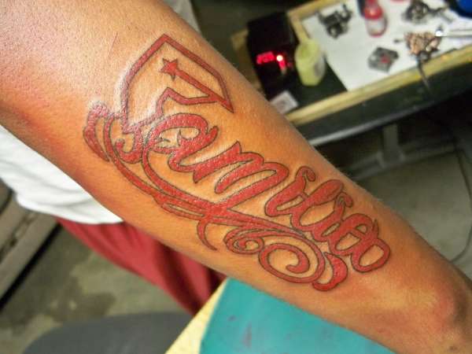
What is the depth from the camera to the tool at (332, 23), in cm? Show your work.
Edge pixels: (323, 26), (351, 10)
Real size across the view ≈ 6.7 cm
Apparent size = √((351 − 323)² + (26 − 10)²) = 32 px
Focal length ≈ 500 px
Depth = focal length × real size / apparent size = 500 × 6.7 / 32 = 104.7 cm
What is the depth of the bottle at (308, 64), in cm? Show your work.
Edge pixels: (303, 39), (318, 84)
Real size across the view ≈ 8.9 cm
Apparent size = √((318 − 303)² + (84 − 39)²) = 47 px
Depth = focal length × real size / apparent size = 500 × 8.9 / 47 = 94.7 cm
